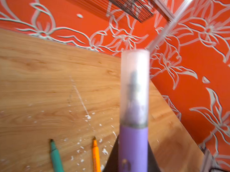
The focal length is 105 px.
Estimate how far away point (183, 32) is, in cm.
73.7
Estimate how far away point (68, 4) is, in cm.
43.3
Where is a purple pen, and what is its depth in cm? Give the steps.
Position in the image: (133, 151)
Opposite edges: (119, 113), (148, 113)
Apparent size = 148 - 119 = 29 px
True size ~ 1.4 cm
Depth = focal length * true size / apparent size = 105 * 1.4 / 29 = 5.1 cm
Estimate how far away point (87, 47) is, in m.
0.611
